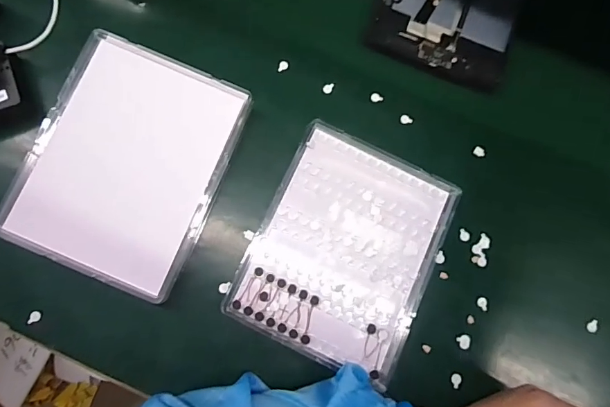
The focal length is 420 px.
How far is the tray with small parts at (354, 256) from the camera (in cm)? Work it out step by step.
Edge pixels: (396, 156), (302, 355)
True size ≈ 21.9 cm
Apparent size = √((396 − 302)² + (355 − 156)²) = 220 px
Depth = focal length × true size / apparent size = 420 × 21.9 / 220 = 41.8 cm
